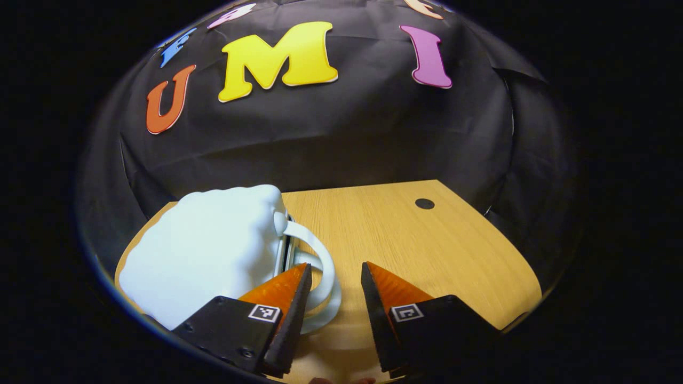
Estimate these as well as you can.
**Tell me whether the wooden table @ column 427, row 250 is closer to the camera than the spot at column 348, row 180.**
Yes.

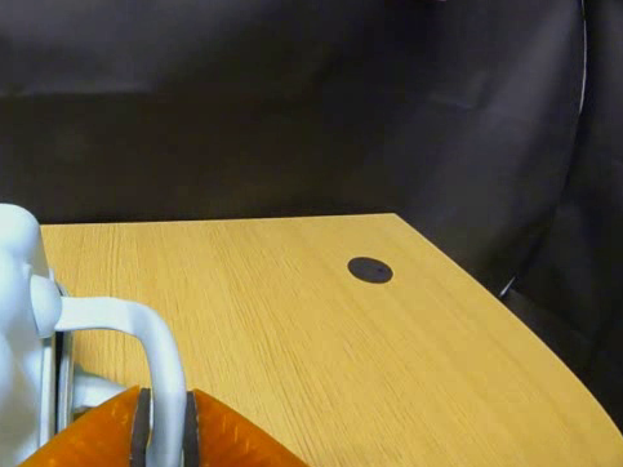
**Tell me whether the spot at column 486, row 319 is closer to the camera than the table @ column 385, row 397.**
No.

